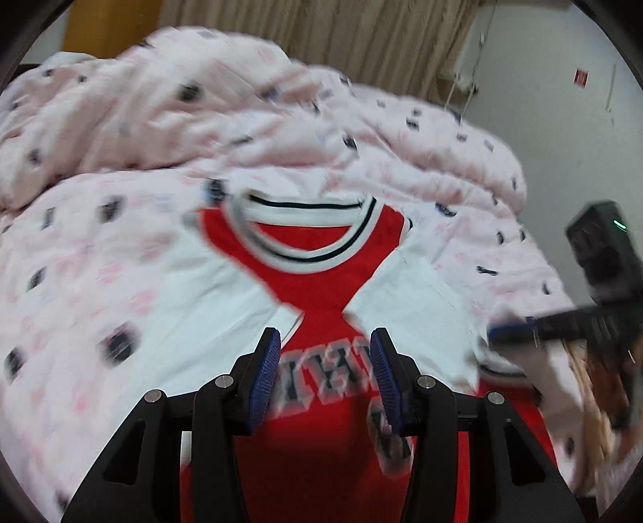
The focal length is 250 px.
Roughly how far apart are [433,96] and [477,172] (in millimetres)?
1719

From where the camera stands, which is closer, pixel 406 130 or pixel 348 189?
pixel 348 189

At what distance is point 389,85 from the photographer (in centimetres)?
141.9

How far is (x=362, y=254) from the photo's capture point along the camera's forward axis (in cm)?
22.2

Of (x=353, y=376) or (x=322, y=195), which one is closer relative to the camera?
(x=353, y=376)

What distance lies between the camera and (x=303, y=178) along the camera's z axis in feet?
0.769

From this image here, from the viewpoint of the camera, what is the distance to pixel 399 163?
339 millimetres

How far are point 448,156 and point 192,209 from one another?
16.00 inches

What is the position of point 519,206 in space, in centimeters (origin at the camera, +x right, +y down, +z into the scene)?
(49.5, -16.3, 45.9)

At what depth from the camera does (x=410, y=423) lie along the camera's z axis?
6.2 cm

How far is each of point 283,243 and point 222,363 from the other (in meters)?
0.109

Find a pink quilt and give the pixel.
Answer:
(100, 250)

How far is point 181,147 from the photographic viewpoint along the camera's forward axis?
0.754 ft

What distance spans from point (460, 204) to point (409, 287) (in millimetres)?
252

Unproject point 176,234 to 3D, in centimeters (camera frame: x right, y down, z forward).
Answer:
(-12.6, -3.2, 18.5)

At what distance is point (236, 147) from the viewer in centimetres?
25.2

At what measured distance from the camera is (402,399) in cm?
7.0

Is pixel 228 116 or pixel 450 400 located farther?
pixel 228 116

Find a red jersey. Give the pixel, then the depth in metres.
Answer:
[321, 290], 0.200 metres
